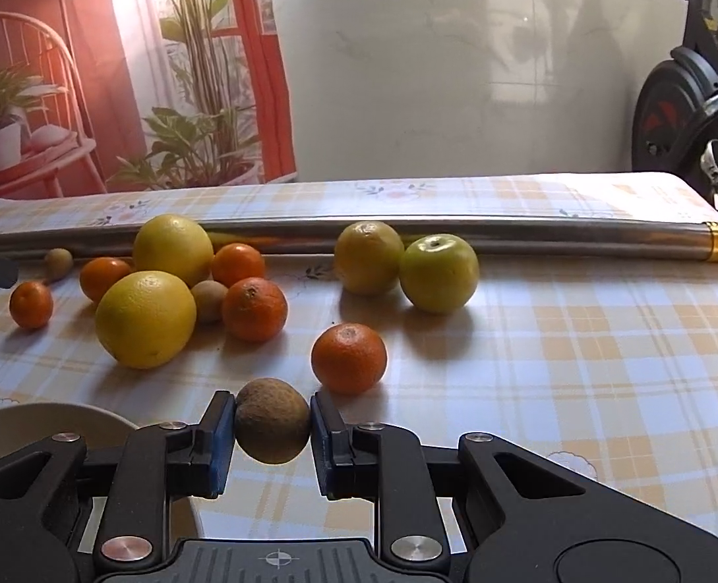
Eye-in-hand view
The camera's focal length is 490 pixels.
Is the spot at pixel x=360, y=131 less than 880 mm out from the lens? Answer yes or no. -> no
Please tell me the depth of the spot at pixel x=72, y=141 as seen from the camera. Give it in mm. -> 911
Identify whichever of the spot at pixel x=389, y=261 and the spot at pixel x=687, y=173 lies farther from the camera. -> spot at pixel x=687, y=173
